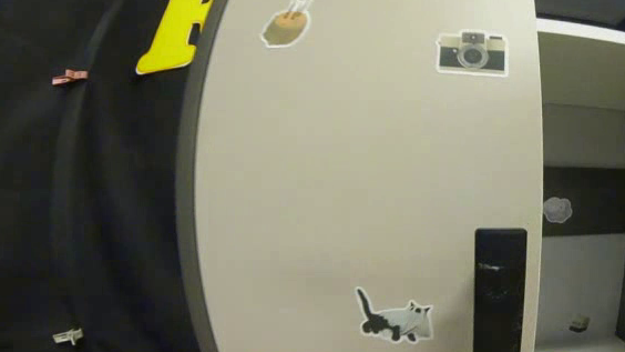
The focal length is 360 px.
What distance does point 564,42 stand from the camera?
0.239m

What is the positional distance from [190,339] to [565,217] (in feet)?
2.773

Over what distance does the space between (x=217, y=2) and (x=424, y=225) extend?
11.26 inches

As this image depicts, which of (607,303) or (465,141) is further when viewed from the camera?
(607,303)

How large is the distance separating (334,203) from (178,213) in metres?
0.134

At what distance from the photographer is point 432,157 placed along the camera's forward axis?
21.8cm

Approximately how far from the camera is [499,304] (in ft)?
0.546

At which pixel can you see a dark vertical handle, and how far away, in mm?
(499,320), 166 mm

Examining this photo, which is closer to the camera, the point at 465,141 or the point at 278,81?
the point at 465,141

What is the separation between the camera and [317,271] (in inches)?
9.46

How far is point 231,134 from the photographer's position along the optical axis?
0.880 feet

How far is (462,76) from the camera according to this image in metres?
0.216

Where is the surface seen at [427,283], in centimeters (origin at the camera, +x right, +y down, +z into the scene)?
(7.2, 8.1, 21.5)

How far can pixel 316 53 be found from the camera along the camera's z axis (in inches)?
9.91

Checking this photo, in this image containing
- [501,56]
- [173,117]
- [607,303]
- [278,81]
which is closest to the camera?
[501,56]

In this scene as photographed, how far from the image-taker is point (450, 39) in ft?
0.724

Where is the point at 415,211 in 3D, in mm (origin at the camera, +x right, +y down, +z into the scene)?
(66, 26, 220)

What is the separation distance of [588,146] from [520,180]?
370 mm
